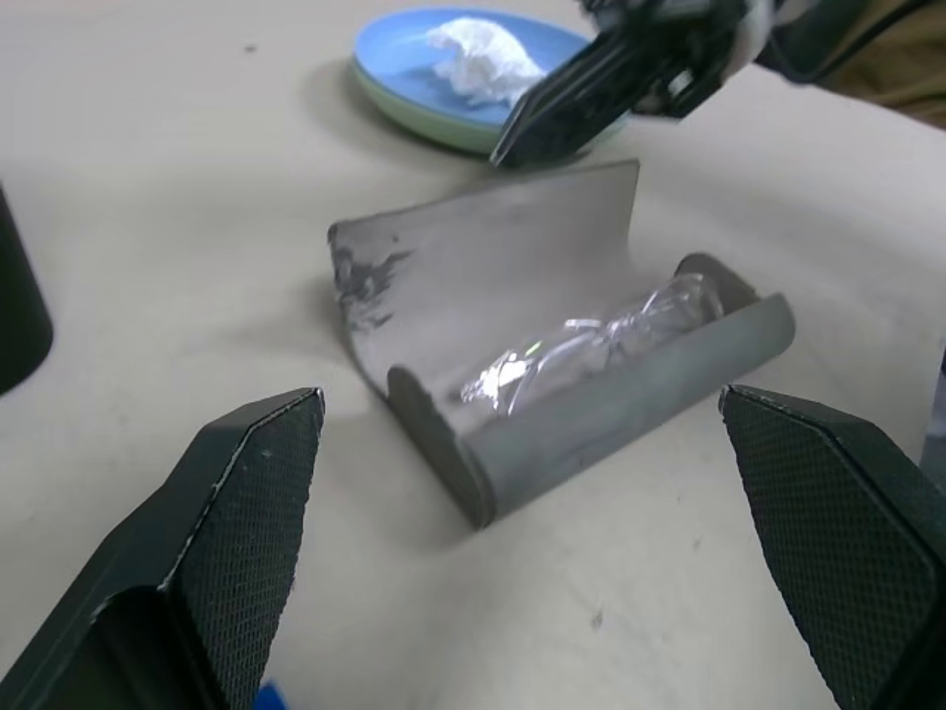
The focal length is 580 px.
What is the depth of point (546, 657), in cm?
14.3
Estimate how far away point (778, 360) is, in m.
0.24
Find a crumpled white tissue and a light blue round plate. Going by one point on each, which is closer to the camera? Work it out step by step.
Crumpled white tissue: pixel (481, 51), depth ≈ 34.9 cm
Light blue round plate: pixel (401, 62), depth ≈ 39.6 cm
Compare the depths: 34.9 < 39.6
Answer: crumpled white tissue
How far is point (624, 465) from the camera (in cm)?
19.0
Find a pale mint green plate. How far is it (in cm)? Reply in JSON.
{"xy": [445, 132], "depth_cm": 31.7}
